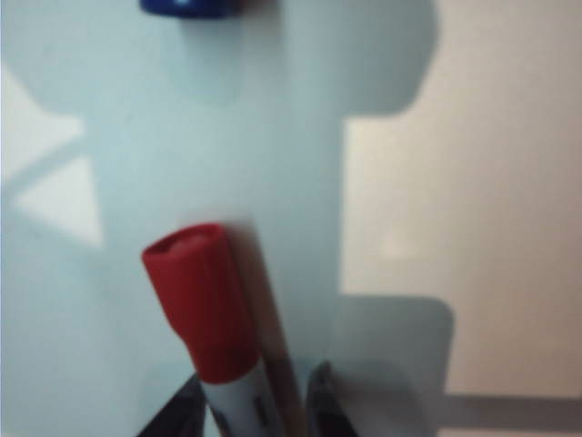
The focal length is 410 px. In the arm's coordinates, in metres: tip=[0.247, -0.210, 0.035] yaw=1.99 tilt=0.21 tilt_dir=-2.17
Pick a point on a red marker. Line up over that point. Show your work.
Red marker: pixel (191, 268)
Where the gripper would land: (258, 385)
Gap right in the picture ≈ -0.009 m
Gap up in the picture ≈ 0.035 m
Picture right, in the arm's axes = (cos(yaw), sin(yaw)) = (cos(1.99), sin(1.99)) = (-0.407, 0.913)
Picture up, in the arm's axes = (-sin(yaw), cos(yaw)) = (-0.913, -0.407)
Move = gap right · picture right + gap up · picture up = -0.009 · (-0.407, 0.913) + 0.035 · (-0.913, -0.407) = (-0.028, -0.022) m
Goal = tip + move = (0.247, -0.210) + (-0.028, -0.022) = (0.219, -0.232) m
Length of the move = √((-0.028)² + (-0.022)²) = 0.036 m
Lined up to begin with (within 0.02 m)? 0.036 ≥ 0.02, so no
